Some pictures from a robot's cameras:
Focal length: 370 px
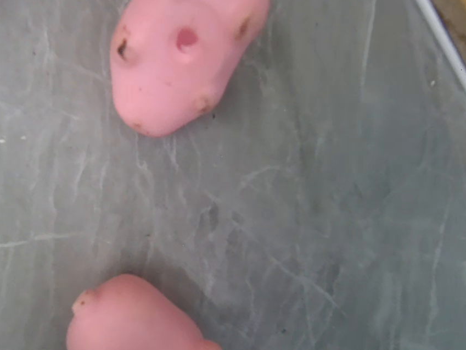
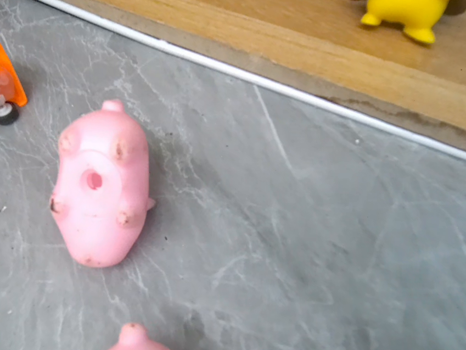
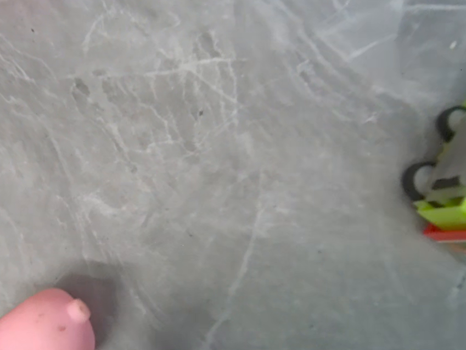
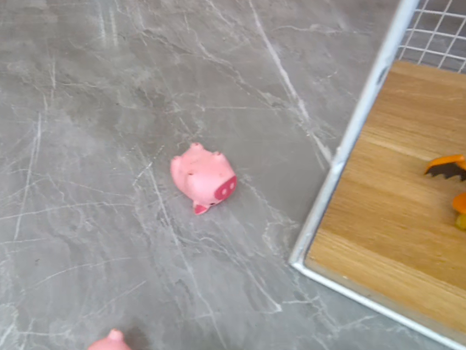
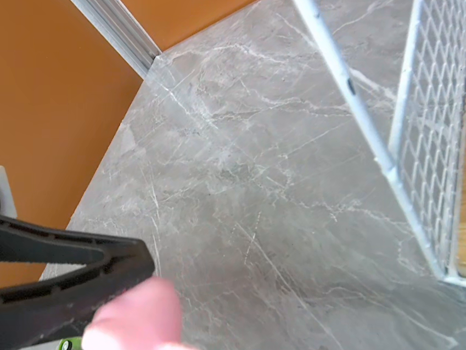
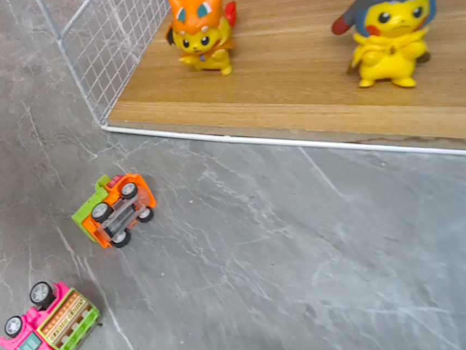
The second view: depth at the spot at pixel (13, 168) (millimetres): 136
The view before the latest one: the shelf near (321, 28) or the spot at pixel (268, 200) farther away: spot at pixel (268, 200)
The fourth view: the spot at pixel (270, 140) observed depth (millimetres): 288
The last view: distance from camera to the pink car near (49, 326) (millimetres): 178
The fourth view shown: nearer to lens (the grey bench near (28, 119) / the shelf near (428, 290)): shelf
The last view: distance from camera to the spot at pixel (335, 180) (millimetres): 244
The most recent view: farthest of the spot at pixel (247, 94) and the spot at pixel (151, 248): spot at pixel (247, 94)
